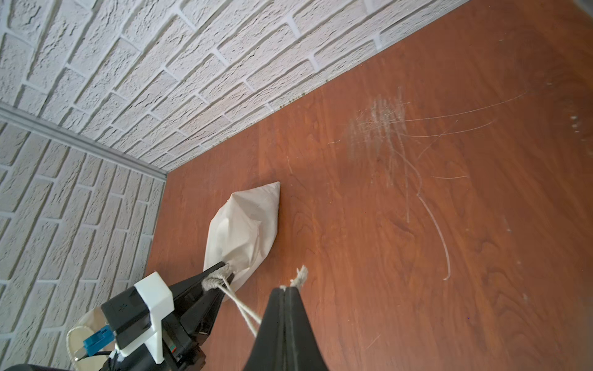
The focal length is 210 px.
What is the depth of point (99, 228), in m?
0.71
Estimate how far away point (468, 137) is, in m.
0.32
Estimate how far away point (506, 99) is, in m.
0.31
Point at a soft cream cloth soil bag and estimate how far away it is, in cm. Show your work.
Pixel: (244, 224)
Edges: (218, 209), (271, 246)
Apparent size = sqrt((271 - 218)^2 + (246 - 209)^2) = 65 px
Physical size: about 11.9 cm
Distance from the camera = focal length * physical size / apparent size = 210 * 11.9 / 65 = 38.4 cm
